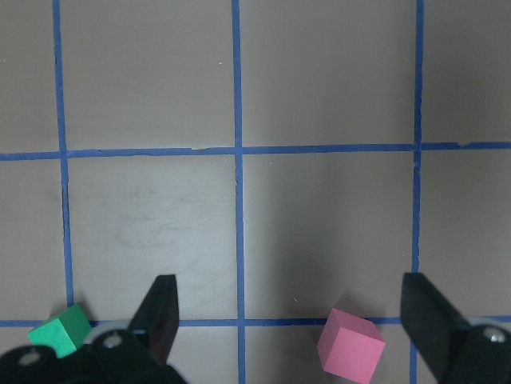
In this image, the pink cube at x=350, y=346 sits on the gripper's right.
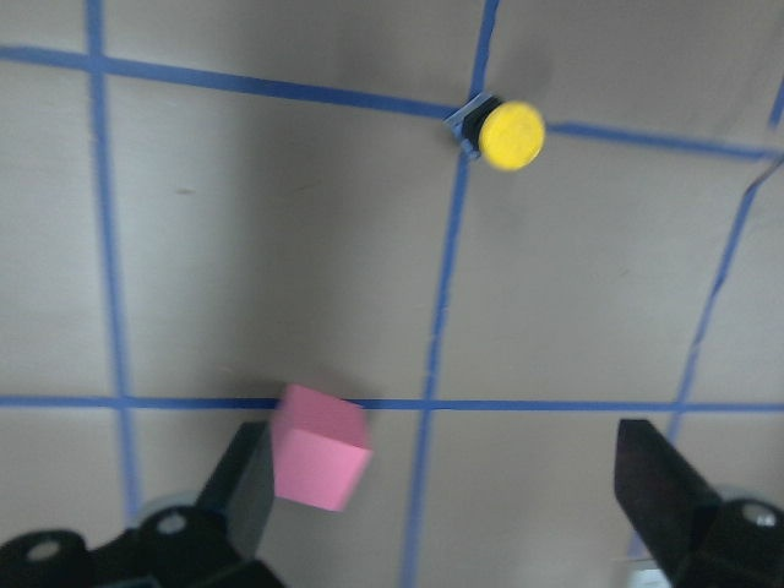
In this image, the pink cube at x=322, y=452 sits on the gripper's left.
